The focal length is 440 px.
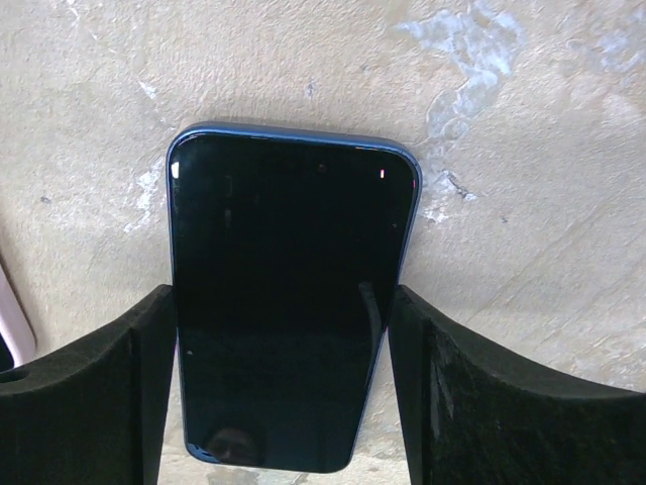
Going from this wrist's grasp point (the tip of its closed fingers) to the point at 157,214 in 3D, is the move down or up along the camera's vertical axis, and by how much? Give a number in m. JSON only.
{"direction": "up", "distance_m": 0.027}

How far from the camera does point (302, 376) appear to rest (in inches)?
6.26

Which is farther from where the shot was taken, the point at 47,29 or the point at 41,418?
the point at 47,29

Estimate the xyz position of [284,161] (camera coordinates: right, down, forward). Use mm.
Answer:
(-11, -22, 122)

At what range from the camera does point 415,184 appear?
126 mm

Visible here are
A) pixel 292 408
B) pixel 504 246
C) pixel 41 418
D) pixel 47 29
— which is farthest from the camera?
pixel 292 408

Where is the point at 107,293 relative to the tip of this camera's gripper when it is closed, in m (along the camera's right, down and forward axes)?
(-0.065, 0.001, 0.004)

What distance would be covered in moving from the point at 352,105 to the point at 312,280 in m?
0.054

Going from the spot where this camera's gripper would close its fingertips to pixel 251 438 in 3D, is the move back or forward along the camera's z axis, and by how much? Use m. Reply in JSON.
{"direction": "forward", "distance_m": 0.026}

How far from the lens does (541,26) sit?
11.6 cm

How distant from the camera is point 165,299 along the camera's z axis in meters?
0.125

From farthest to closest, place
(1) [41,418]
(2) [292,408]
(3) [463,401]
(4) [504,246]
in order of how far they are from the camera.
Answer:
(2) [292,408] → (4) [504,246] → (3) [463,401] → (1) [41,418]

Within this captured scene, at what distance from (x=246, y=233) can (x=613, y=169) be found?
10.9cm

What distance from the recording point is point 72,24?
0.112 m

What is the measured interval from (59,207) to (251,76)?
0.253ft

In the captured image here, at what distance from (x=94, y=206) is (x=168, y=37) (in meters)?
0.058

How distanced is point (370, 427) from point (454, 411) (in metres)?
0.105

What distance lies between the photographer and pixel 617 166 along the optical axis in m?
0.133

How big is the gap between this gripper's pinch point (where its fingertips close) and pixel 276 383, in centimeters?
3.7

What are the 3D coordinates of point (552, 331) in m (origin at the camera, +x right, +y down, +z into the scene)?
(0.082, 0.032, 0.161)

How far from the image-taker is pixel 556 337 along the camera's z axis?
0.163 metres

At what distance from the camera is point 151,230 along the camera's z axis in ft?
0.463

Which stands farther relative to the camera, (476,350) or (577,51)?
(577,51)

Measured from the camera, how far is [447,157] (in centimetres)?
13.1

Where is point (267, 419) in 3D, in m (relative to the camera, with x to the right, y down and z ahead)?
(-0.022, 0.070, 0.170)

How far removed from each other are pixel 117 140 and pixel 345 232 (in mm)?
74
